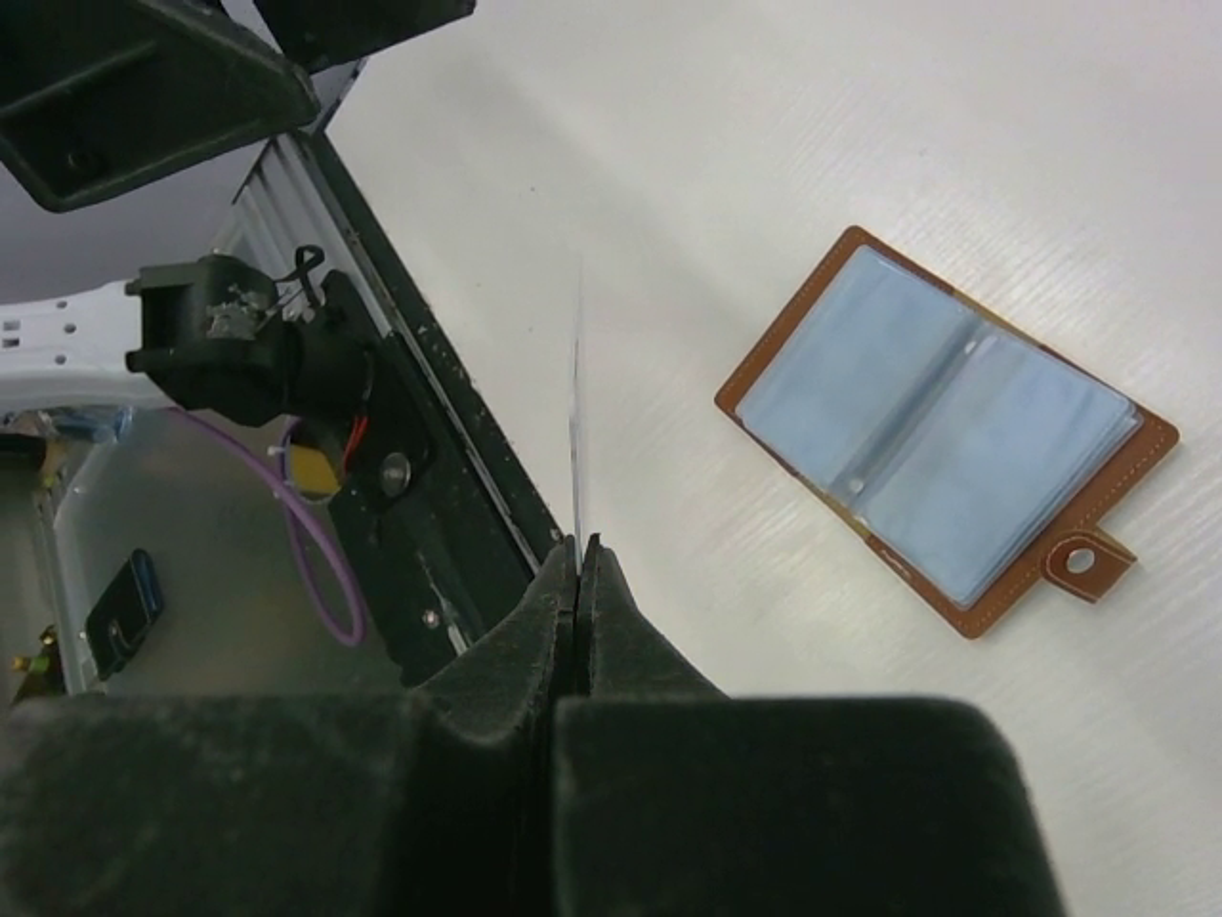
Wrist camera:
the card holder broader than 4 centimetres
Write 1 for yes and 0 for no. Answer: 1
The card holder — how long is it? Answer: 17.2 centimetres
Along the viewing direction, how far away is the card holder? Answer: 29.2 centimetres
